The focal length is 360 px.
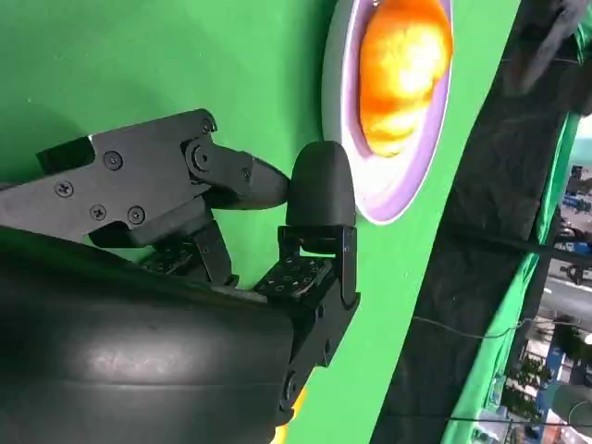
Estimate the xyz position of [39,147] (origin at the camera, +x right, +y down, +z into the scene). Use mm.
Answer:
(-88, -27, 123)

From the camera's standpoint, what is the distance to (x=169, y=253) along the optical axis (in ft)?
0.413

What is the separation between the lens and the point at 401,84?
225 millimetres

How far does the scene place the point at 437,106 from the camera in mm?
354

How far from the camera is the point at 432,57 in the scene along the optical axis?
227mm

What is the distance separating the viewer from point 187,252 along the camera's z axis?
127mm

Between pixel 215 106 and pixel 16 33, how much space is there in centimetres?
8.5

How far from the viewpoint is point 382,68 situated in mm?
222

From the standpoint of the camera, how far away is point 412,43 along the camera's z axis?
0.218 m

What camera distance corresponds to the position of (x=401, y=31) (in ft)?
0.713

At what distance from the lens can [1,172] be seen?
0.115 meters

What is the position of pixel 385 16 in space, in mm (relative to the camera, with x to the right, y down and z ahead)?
(55, -129, 221)

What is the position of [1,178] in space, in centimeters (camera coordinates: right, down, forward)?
(-9.4, -1.5, 11.5)
